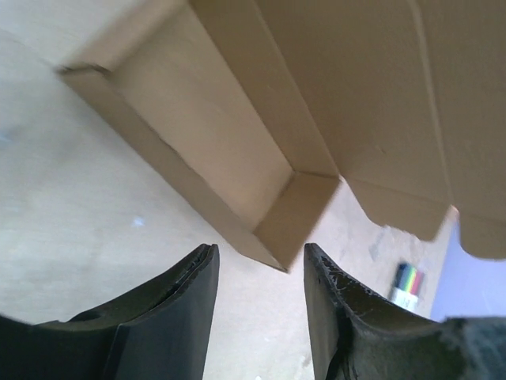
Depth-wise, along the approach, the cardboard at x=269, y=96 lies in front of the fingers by 13.1 cm.
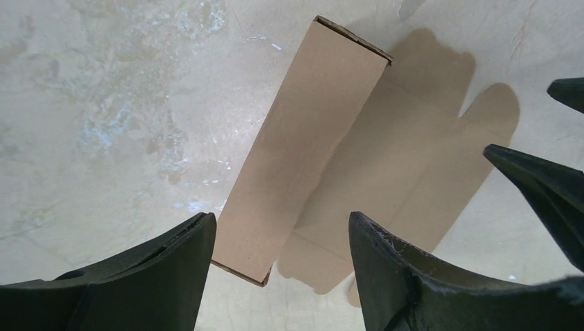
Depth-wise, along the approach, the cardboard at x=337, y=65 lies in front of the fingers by 7.7 cm.
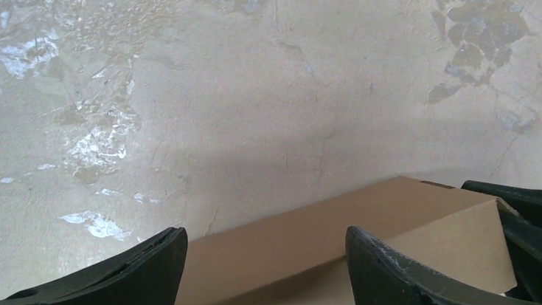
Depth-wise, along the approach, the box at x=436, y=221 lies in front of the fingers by 0.9 cm.
